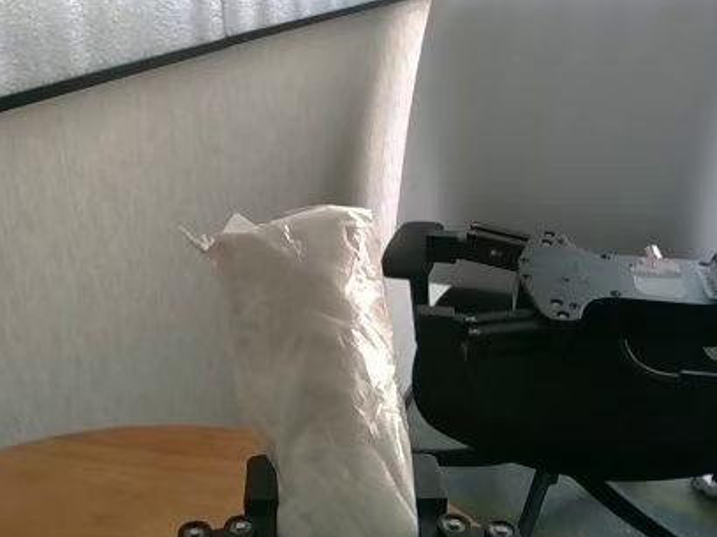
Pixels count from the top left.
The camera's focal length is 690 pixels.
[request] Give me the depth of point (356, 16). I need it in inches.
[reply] The depth is 44.4 inches.
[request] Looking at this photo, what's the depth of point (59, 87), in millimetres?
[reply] About 569 millimetres.
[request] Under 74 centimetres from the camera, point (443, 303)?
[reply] nope
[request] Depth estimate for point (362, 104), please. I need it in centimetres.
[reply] 123.4 centimetres.
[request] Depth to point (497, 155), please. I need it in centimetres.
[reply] 131.0 centimetres.
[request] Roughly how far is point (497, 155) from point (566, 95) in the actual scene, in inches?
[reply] I get 6.1 inches.
